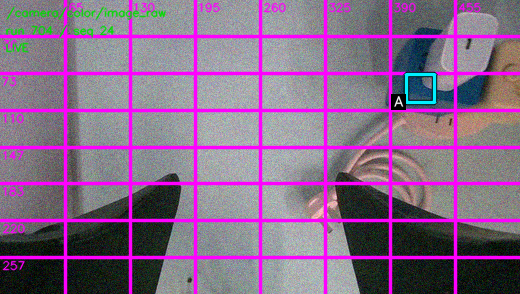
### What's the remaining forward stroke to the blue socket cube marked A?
98 mm

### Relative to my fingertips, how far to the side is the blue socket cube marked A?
137 mm right

